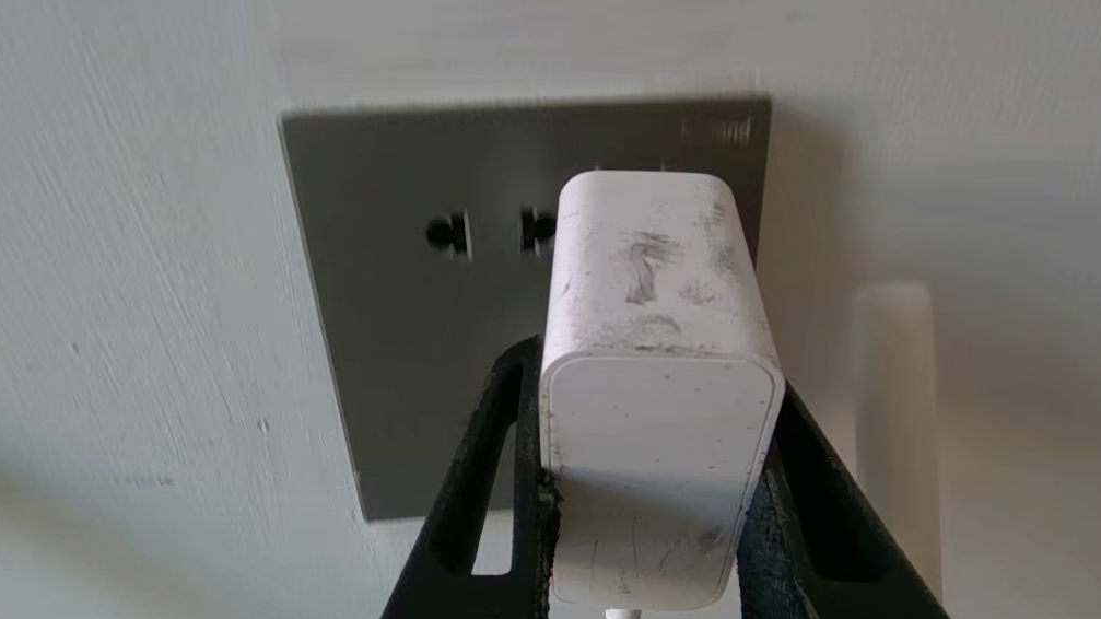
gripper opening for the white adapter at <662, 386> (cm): 3
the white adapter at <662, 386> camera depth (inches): 3
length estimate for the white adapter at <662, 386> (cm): 7
